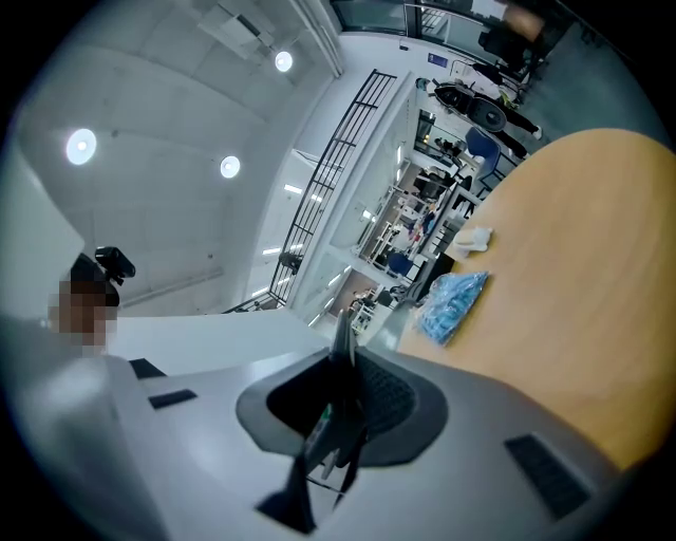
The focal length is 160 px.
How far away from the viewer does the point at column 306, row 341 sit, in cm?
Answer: Its depth is about 234.7 centimetres.
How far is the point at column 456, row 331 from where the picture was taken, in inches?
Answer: About 14.9 inches from the camera.
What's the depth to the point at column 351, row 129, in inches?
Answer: 125.7 inches or so.
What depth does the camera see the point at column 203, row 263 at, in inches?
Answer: It's 145.9 inches away.
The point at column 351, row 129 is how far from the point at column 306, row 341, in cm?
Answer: They're about 473.0 centimetres apart.
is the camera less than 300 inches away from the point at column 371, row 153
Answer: yep
